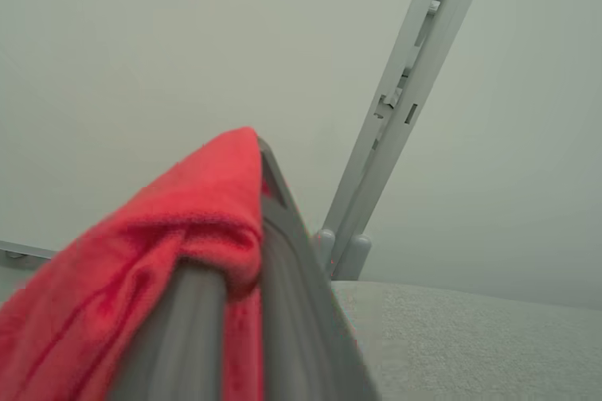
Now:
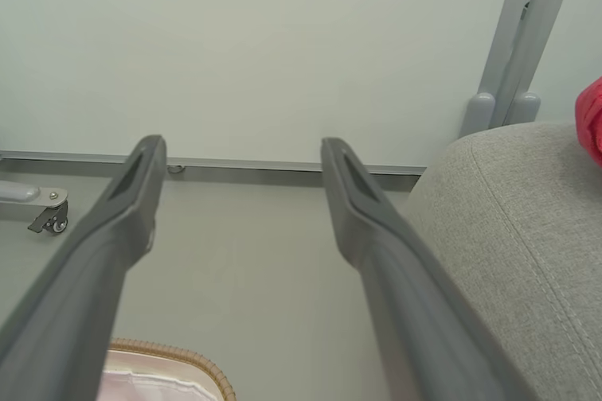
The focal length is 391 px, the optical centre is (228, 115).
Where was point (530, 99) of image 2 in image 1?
[363, 242]
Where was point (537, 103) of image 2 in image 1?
[368, 245]
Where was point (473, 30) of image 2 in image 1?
[323, 175]
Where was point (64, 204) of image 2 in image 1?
out of view
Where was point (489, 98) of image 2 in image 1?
[330, 235]
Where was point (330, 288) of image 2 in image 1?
out of view
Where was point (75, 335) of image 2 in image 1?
on the gripper
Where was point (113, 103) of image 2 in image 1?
out of view
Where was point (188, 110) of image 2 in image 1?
[43, 196]
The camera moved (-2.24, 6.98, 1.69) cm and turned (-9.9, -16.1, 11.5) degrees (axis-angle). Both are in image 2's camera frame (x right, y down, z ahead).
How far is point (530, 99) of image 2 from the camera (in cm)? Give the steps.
In image 1: (363, 242)
Lens distortion: too large to triangulate
Depth by eye ≈ 61.7 cm
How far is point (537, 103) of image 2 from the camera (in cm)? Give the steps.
In image 1: (368, 245)
Lens distortion: too large to triangulate
Depth by eye ≈ 61.8 cm
